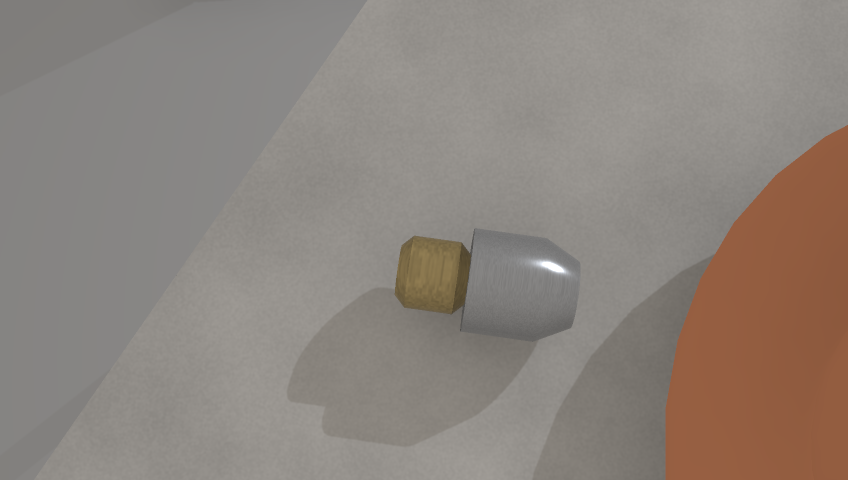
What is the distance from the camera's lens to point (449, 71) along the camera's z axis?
0.23 m

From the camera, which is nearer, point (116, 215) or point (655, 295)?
point (655, 295)

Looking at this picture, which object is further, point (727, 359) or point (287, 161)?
point (287, 161)

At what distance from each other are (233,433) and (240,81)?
34.1 centimetres

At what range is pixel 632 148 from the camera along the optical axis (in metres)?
0.23

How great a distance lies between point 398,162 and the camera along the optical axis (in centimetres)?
23.0

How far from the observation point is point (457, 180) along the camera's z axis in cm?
22.9

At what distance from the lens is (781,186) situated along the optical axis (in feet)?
0.69

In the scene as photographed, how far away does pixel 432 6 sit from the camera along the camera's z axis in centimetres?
23.7

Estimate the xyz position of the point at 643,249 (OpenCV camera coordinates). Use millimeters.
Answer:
(47, 2, 226)

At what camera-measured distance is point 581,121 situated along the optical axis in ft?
0.76

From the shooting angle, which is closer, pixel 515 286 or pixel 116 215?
pixel 515 286

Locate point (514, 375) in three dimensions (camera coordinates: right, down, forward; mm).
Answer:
(19, 28, 221)

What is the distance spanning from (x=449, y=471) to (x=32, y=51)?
40.3 cm

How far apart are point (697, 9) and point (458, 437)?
0.354 feet

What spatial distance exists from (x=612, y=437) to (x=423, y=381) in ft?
0.13

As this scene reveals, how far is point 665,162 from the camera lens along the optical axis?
230mm

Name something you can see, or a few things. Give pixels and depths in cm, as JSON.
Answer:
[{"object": "plug", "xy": [492, 283], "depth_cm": 20.4}]
